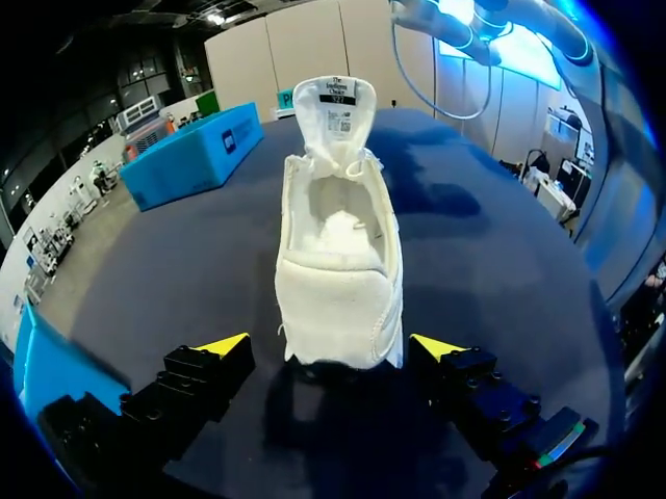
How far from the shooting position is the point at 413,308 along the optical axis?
18.4 centimetres

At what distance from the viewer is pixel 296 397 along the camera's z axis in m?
0.143

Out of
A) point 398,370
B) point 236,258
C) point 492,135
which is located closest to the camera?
point 398,370

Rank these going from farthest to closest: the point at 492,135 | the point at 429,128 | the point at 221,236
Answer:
the point at 492,135 → the point at 429,128 → the point at 221,236

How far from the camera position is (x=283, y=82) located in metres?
1.762

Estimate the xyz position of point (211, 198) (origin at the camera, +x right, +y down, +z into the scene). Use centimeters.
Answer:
(-23.9, -11.4, 38.5)

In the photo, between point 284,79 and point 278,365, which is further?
point 284,79

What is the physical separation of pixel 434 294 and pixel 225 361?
183mm

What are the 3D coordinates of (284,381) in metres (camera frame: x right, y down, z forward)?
(-0.037, 0.101, 0.153)

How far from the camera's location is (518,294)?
169 millimetres

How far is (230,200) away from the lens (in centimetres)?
36.3

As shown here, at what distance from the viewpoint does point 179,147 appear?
0.327m

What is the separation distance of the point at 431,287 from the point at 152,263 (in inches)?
15.71

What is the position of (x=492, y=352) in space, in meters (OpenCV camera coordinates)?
(0.141, 0.086, 0.139)

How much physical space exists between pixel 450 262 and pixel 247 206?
0.307 m

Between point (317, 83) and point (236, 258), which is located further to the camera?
point (236, 258)

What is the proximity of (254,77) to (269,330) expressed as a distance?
2.657 meters

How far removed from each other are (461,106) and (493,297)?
2.249m

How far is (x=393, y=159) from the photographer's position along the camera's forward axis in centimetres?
39.8

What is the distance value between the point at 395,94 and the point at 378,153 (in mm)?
1813

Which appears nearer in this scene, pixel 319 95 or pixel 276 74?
pixel 319 95

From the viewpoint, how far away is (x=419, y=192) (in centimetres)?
30.8

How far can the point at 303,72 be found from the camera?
165.1cm
